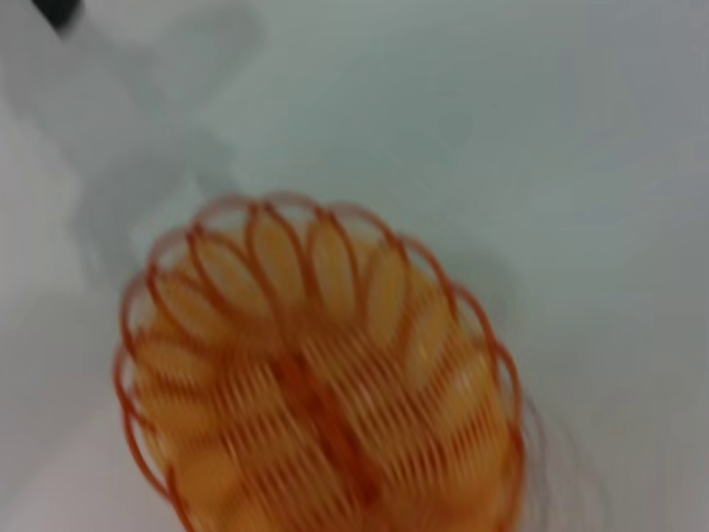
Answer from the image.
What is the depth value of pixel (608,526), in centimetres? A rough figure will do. 30 centimetres
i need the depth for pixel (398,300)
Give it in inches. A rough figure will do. 13 inches
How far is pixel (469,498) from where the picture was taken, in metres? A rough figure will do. 0.28 metres
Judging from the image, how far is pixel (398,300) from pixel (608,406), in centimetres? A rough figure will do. 10 centimetres
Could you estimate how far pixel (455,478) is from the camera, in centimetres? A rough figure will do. 29 centimetres
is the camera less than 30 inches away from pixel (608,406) Yes
